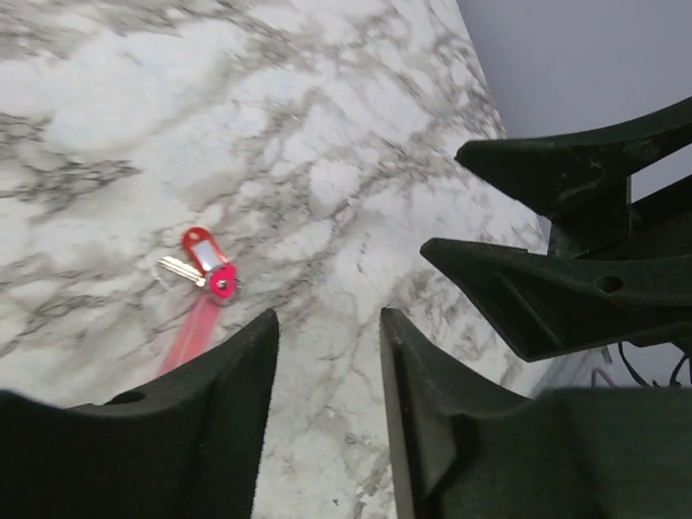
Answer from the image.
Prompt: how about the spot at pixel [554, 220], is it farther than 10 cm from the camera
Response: Yes

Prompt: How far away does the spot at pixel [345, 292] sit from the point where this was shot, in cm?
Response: The spot at pixel [345, 292] sits about 38.2 cm away.

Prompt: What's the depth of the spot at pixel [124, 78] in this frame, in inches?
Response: 11.5 in, roughly.

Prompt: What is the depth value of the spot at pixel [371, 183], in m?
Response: 0.433 m or so.

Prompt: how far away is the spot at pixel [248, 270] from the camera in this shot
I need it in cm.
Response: Depth: 32.4 cm.

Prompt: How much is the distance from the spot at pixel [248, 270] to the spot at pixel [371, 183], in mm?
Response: I'd say 172 mm.

